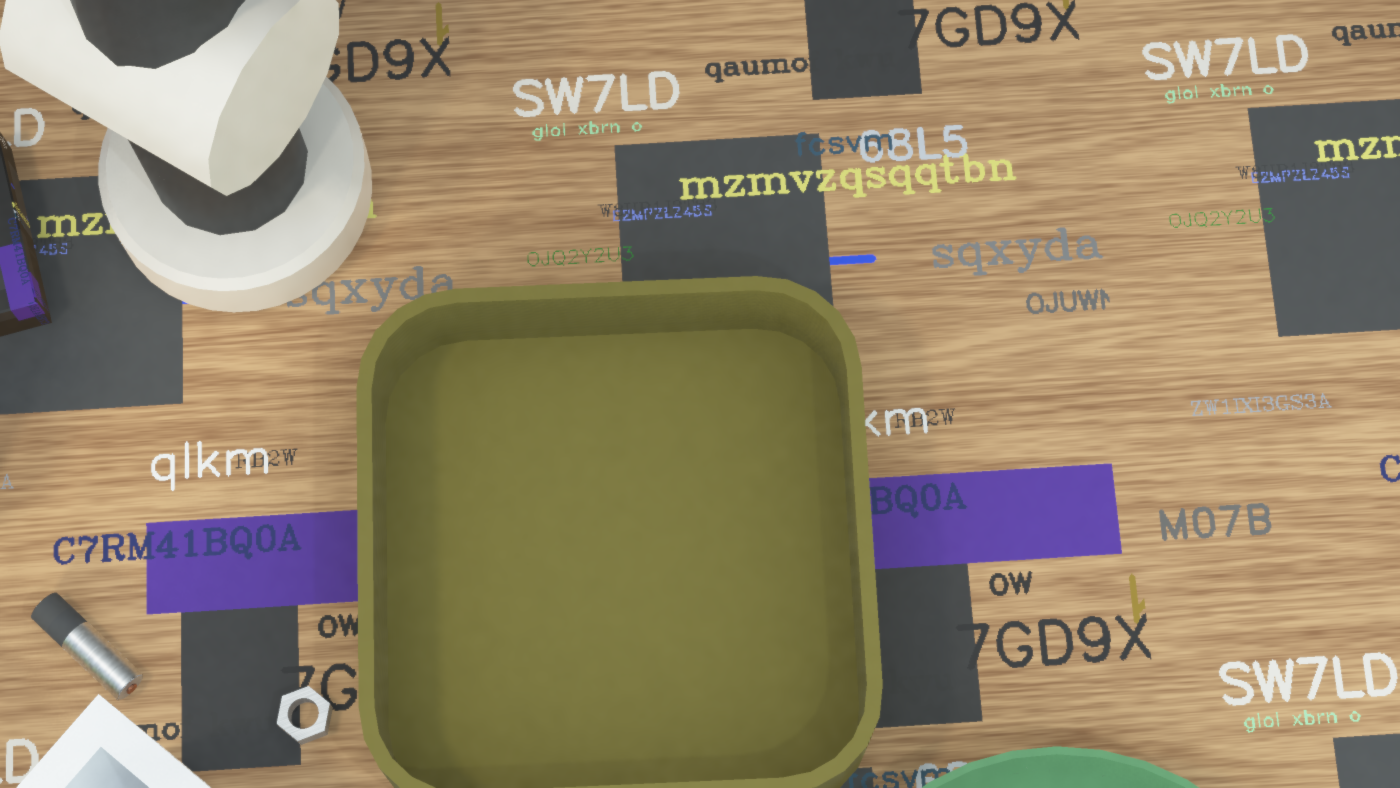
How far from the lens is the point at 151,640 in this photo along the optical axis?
105.3 cm

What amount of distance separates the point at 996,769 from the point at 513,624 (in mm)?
203

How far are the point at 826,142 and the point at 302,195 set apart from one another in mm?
224

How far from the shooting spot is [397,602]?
1055 mm

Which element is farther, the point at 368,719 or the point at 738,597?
the point at 738,597

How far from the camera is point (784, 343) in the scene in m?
1.087

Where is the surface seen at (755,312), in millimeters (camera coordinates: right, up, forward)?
(23, 33, 1069)

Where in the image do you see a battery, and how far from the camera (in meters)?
(87, 646), 1.038 meters

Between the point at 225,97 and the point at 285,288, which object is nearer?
the point at 225,97

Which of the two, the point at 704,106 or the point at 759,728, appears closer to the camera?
the point at 759,728

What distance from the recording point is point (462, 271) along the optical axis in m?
1.100

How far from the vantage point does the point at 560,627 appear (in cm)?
105.2

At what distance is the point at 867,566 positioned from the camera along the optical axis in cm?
101.0

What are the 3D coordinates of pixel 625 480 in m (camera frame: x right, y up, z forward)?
(-0.031, -0.036, 1.070)

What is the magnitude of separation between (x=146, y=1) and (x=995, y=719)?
17.18 inches

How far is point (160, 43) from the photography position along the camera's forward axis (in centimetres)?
90.2

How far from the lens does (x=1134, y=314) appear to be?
109.5 centimetres

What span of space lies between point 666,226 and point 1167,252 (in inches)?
8.37
